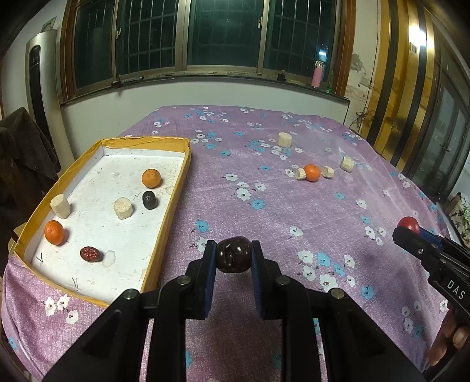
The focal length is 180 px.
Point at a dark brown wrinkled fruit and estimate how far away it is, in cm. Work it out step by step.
Pixel: (234, 251)
Edge pixels: (233, 237), (234, 272)
Size in the image = sqrt((234 - 233)**2 + (272 - 237)**2) = 35 px
Real size ~ 2.2 cm
Depth = focal length * real size / size in the image = 180 * 2.2 / 35 = 11.3 cm
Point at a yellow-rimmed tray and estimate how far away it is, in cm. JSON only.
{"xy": [108, 171], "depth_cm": 28.9}
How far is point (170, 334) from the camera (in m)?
0.05
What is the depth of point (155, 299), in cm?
7.0
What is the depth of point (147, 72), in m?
1.11
